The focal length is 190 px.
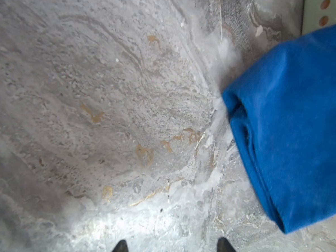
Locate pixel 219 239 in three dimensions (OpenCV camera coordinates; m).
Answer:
(0.025, 0.051, 0.087)

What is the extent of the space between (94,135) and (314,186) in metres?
0.205

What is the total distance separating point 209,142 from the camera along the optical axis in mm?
163

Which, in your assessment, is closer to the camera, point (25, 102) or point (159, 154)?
point (25, 102)

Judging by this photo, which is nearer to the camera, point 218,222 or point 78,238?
point 78,238

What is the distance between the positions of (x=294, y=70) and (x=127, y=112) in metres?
0.146

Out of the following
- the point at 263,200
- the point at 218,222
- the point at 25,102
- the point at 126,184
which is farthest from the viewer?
the point at 263,200

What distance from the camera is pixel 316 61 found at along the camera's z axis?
0.160m

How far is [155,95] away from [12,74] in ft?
0.259

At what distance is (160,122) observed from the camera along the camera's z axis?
0.139m

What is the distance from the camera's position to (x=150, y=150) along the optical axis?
5.38 inches

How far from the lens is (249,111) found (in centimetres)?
15.6

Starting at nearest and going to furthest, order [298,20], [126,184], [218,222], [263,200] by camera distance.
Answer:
[126,184]
[218,222]
[263,200]
[298,20]

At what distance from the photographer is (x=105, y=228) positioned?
123 mm

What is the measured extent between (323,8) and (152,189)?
252 millimetres

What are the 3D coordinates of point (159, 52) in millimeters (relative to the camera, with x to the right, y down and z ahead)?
(-6, -47, 136)

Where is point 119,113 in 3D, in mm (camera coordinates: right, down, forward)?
(-32, -7, 124)

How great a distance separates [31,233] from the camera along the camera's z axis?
10.3 cm

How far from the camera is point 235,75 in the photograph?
6.84 inches

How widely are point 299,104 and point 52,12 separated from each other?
0.631ft

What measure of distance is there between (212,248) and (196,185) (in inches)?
2.59

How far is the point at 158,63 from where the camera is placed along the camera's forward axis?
136 millimetres

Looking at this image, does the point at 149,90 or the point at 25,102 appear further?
the point at 149,90
